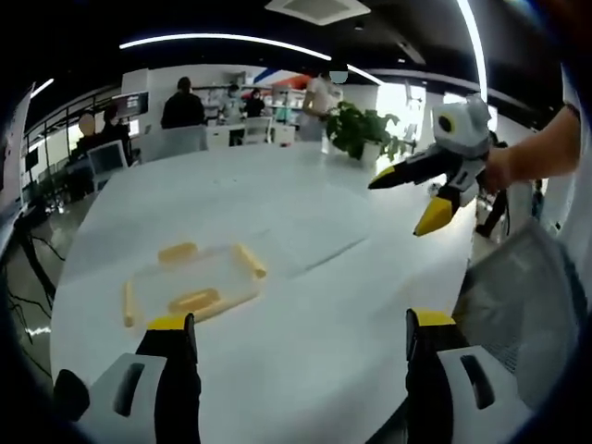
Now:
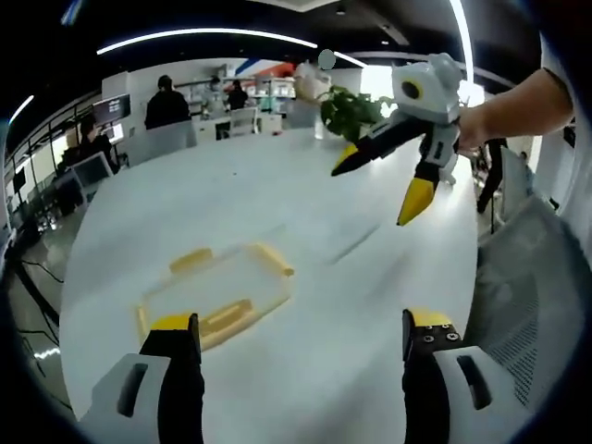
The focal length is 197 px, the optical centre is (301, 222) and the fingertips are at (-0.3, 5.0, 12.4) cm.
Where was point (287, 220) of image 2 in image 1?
[273, 226]
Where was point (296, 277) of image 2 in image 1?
[267, 279]
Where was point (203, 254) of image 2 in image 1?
[189, 249]
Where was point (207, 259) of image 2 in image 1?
[192, 254]
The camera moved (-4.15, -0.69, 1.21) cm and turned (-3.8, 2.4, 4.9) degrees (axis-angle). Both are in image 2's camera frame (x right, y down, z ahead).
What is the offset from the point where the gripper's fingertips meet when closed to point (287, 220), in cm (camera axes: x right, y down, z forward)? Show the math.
Match in image 1: (273, 226)
Lens distortion: small
Corrected for the turn = (273, 226) rotated by (3.8, -2.4, -4.9) degrees = (264, 216)
Disparity in x = 264 − 287 = -23 px
Pixels from centre = 264 − 301 = -37 px
Depth = (focal length × move right − pixels from centre × move ahead) / disparity = (197 × (-4.15) − (-37) × 1.21) / (-23) = (-817.55 − (-44.77)) / (-23) = -772.78 / (-23) = 33.6 cm
Right of the camera = (x − centre x) × depth / focal length = (287 − 301) × 33.6 / 197 = -2.4 cm
Down from the camera = (y − centre y) × depth / focal length = (220 − 222) × 33.6 / 197 = -0.3 cm
Offset = (right, down, depth) − fingertips = (-2.4, -0.3, 33.6) − (-0.3, 5.0, 12.4) = (-2.1, -5.3, 21.2) cm
Between the fingers? no
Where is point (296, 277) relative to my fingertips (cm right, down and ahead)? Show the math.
Match in image 1: (267, 279)
Lens distortion: small
Corrected for the turn = (267, 279) rotated by (3.8, -2.4, -4.9) degrees = (264, 268)
Disparity in x = 264 − 296 = -32 px
Pixels from centre = 264 − 301 = -37 px
Depth = (focal length × move right − pixels from centre × move ahead) / disparity = (197 × (-4.15) − (-37) × 1.21) / (-32) = (-817.55 − (-44.77)) / (-32) = -772.78 / (-32) = 24.1 cm
Right of the camera ≈ -0.6 cm
Down from the camera ≈ 7.0 cm
Offset = (right, down, depth) − fingertips = (-0.6, 7.0, 24.1) − (-0.3, 5.0, 12.4) = (-0.3, 2.0, 11.7) cm
Between the fingers? no
